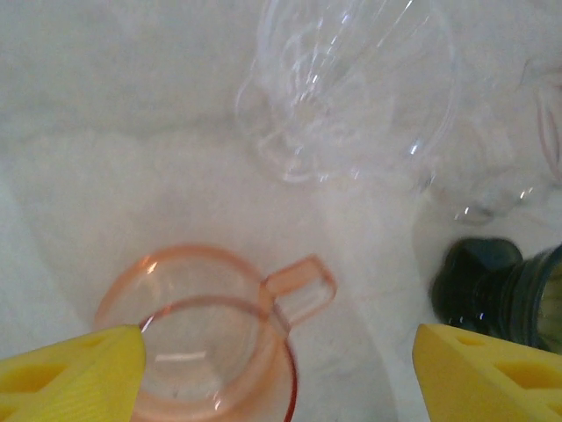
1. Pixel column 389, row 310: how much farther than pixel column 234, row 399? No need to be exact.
around 36 millimeters
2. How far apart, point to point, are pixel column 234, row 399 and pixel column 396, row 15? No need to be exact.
around 296 millimeters
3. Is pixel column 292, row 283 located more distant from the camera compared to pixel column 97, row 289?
yes
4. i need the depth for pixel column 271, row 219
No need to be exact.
around 228 millimeters
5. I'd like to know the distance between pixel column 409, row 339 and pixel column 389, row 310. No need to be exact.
around 30 millimeters
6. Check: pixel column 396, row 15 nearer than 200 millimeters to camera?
no
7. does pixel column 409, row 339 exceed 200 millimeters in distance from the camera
yes
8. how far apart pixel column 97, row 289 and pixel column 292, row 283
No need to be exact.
around 118 millimeters
